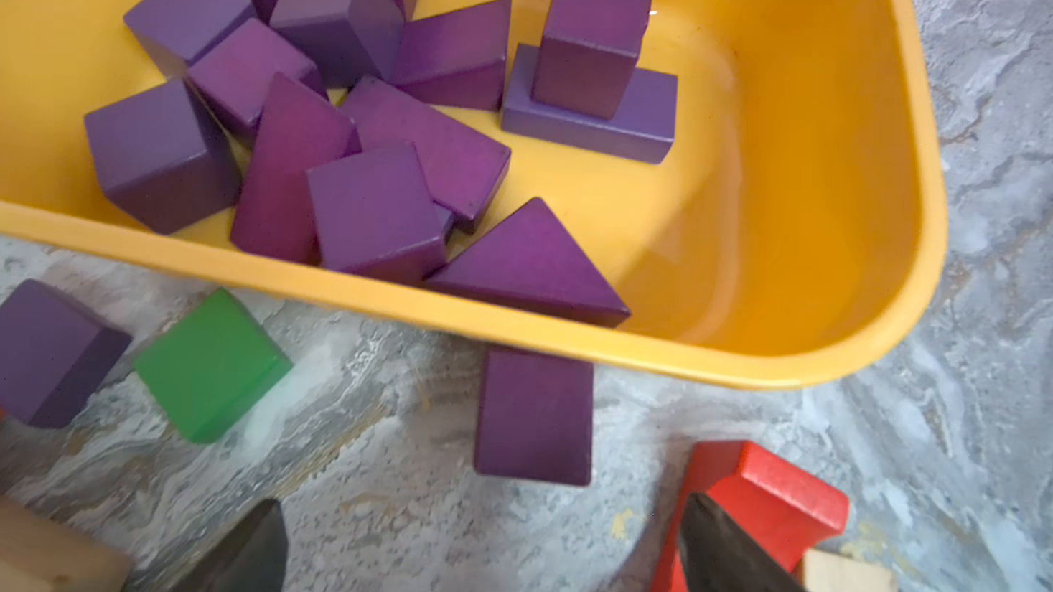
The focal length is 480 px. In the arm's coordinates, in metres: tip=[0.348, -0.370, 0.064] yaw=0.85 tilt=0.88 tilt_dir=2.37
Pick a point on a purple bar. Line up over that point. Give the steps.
Purple bar: at (537, 415)
Going straight down, the gripper lands at: (475, 501)
Gap right in the image ≈ 0.014 m
Gap up in the image ≈ 0.020 m
Image right, in the arm's axes = (cos(yaw), sin(yaw)) = (cos(0.85), sin(0.85)) = (0.660, 0.751)
Image up, in the arm's axes = (-sin(yaw), cos(yaw)) = (-0.751, 0.660)
Move = gap right · image right + gap up · image up = 0.014 · (0.660, 0.751) + 0.020 · (-0.751, 0.660) = (-0.006, 0.024) m
Target = tip + move = (0.348, -0.370) + (-0.006, 0.024) = (0.342, -0.346) m
Length of the move = √((-0.006)² + 0.024²) = 0.025 m
Already lined up (within 0.02 m)? 0.025 ≥ 0.02, so no
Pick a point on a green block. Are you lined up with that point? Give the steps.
Green block: at (212, 364)
Going straight down, the gripper lands at: (475, 501)
Gap right in the image ≈ -0.076 m
Gap up in the image ≈ 0.033 m
Image right, in the arm's axes = (cos(yaw), sin(yaw)) = (cos(0.85), sin(0.85)) = (0.660, 0.751)
Image up, in the arm's axes = (-sin(yaw), cos(yaw)) = (-0.751, 0.660)
Move = gap right · image right + gap up · image up = -0.076 · (0.660, 0.751) + 0.033 · (-0.751, 0.660) = (-0.075, -0.035) m
Target = tip + move = (0.348, -0.370) + (-0.075, -0.035) = (0.273, -0.405) m
Length of the move = √((-0.075)² + (-0.035)²) = 0.083 m
Lined up (within 0.02 m)? 0.083 ≥ 0.02, so no
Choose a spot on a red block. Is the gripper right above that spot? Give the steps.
Red block: at (764, 506)
Going straight down, the gripper lands at: (475, 501)
Gap right in the image ≈ 0.072 m
Gap up in the image ≈ 0.000 m
Image right, in the arm's axes = (cos(yaw), sin(yaw)) = (cos(0.85), sin(0.85)) = (0.660, 0.751)
Image up, in the arm's axes = (-sin(yaw), cos(yaw)) = (-0.751, 0.660)
Move = gap right · image right + gap up · image up = 0.072 · (0.660, 0.751) + 0.000 · (-0.751, 0.660) = (0.048, 0.054) m
Target = tip + move = (0.348, -0.370) + (0.048, 0.054) = (0.396, -0.316) m
Length of the move = √(0.048² + 0.054²) = 0.072 m
Lined up (within 0.02 m)? 0.072 ≥ 0.02, so no
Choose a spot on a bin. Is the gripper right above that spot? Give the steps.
Bin: at (807, 119)
Going straight down, the gripper lands at: (475, 501)
Gap right in the image ≈ 0.102 m
Gap up in the image ≈ 0.103 m
Image right, in the arm's axes = (cos(yaw), sin(yaw)) = (cos(0.85), sin(0.85)) = (0.660, 0.751)
Image up, in the arm's axes = (-sin(yaw), cos(yaw)) = (-0.751, 0.660)
Move = gap right · image right + gap up · image up = 0.102 · (0.660, 0.751) + 0.103 · (-0.751, 0.660) = (-0.010, 0.145) m
Target = tip + move = (0.348, -0.370) + (-0.010, 0.145) = (0.338, -0.225) m
Length of the move = √((-0.010)² + 0.145²) = 0.145 m
Lined up (within 0.02 m)? 0.145 ≥ 0.02, so no
